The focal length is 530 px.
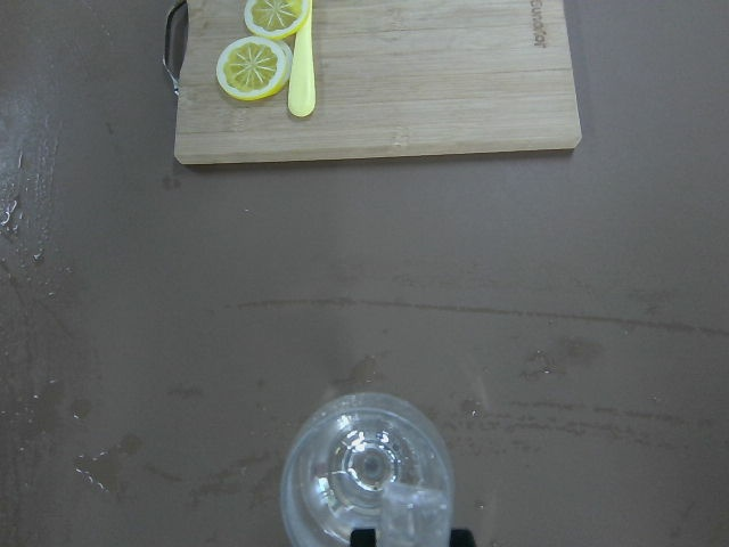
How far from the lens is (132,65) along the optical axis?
47.1cm

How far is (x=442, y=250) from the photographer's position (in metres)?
0.42

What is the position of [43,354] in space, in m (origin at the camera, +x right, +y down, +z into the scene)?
(-0.252, 0.065, 0.411)

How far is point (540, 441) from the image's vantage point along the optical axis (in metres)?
0.38

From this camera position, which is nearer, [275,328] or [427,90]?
[275,328]

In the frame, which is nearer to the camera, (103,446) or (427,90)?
(103,446)

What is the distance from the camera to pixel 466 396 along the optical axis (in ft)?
1.27

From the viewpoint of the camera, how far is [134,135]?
1.489 ft

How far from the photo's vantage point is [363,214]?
0.43 metres

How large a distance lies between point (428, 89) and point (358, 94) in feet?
0.19

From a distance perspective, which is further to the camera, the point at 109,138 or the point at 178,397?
the point at 109,138

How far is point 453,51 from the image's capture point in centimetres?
44.1

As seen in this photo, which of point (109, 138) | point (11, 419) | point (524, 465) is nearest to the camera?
point (524, 465)

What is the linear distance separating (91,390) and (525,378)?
32.8cm

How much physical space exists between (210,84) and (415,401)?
30.8 centimetres

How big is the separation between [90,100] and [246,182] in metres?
0.17

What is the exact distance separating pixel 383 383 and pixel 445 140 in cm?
19.8

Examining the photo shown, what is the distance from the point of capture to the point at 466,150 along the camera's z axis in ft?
1.41

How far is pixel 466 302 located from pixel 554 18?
0.833ft

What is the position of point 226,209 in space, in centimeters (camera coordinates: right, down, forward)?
(-11.5, -5.2, 43.3)

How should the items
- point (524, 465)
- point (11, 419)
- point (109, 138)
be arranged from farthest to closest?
point (109, 138) > point (11, 419) > point (524, 465)

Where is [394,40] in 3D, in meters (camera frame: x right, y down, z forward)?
(0.024, -0.196, 0.446)

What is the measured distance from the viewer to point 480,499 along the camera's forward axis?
1.217 feet
